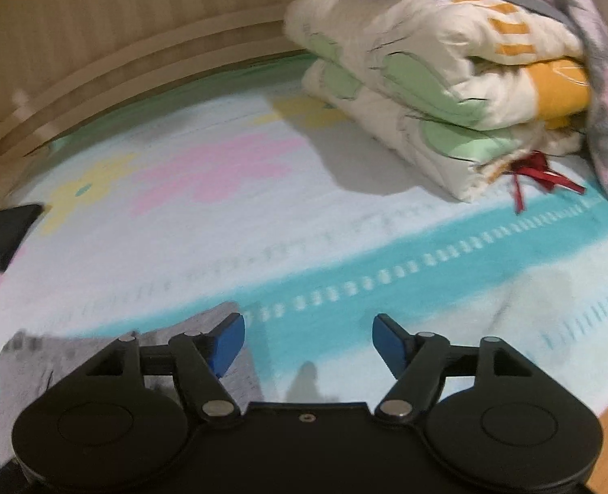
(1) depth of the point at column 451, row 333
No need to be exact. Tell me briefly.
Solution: Roughly 10 inches.
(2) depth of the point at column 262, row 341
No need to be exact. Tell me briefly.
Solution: Roughly 11 inches.
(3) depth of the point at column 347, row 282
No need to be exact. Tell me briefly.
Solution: Roughly 12 inches.
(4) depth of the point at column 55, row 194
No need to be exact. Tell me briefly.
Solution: Roughly 24 inches.
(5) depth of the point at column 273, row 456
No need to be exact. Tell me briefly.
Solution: Roughly 2 inches.
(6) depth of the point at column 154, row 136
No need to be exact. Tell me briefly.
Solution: Roughly 28 inches.
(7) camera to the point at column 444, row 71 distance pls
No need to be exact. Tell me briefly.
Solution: 10 inches from the camera.
